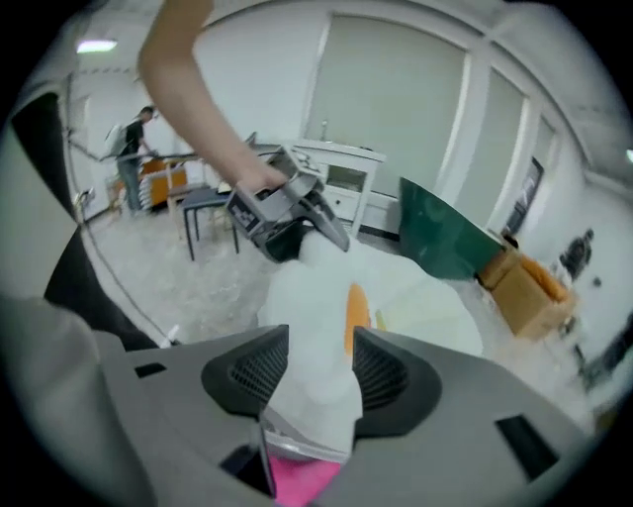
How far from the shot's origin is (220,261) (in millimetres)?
960

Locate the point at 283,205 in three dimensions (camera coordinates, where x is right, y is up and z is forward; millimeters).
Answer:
(-44, 59, 174)

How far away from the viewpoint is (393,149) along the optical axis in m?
1.282

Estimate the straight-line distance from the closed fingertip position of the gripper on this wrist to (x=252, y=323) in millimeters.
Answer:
691

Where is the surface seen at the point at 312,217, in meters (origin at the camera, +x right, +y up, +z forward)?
(-0.011, 0.053, 0.214)

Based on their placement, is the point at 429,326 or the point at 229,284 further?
the point at 229,284

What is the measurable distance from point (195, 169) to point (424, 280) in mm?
2430

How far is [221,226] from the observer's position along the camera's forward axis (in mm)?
1364

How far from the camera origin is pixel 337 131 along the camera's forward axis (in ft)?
4.284

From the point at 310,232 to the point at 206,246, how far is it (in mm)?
1267

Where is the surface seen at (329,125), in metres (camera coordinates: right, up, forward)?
(0.106, 1.351, 1.284)

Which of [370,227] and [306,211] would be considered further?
[370,227]

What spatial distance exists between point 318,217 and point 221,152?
0.521ft

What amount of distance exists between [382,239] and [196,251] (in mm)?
1804

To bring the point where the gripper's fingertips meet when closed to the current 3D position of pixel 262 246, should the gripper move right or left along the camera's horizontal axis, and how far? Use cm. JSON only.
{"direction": "left", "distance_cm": 7.8}

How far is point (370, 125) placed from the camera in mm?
1206

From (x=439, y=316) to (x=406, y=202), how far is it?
881mm

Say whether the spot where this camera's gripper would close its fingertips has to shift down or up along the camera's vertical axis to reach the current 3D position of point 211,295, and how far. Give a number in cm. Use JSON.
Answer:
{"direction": "down", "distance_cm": 18.3}

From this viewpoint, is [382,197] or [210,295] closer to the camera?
[210,295]

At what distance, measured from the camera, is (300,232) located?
23.1 centimetres

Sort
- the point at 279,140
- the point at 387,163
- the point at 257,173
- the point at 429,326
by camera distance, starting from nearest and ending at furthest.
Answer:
1. the point at 257,173
2. the point at 429,326
3. the point at 279,140
4. the point at 387,163

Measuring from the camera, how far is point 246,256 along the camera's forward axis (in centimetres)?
104.4

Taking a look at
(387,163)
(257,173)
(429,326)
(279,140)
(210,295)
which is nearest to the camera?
(257,173)

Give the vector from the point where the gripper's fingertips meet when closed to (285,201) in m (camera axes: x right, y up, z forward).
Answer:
(-0.035, 0.118, 0.070)

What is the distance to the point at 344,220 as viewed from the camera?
1180 mm

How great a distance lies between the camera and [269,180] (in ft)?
0.587

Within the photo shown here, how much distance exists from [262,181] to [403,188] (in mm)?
1171
